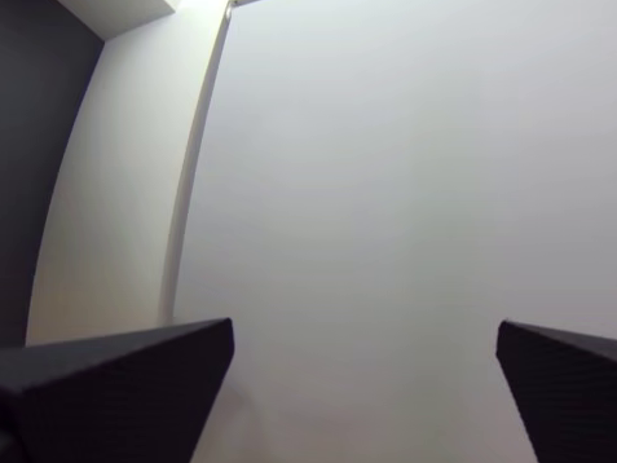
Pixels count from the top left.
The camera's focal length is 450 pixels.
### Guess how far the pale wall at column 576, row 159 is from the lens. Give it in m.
The pale wall at column 576, row 159 sits about 0.620 metres away.

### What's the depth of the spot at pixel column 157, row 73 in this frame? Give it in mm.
Roughly 1097 millimetres from the viewpoint.

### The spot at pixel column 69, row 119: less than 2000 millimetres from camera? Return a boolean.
true

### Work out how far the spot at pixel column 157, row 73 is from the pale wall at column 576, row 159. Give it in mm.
1014 millimetres or so.

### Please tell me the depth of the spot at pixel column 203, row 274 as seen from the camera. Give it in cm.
Estimated at 85.2 centimetres.

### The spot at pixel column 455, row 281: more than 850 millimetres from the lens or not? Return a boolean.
false

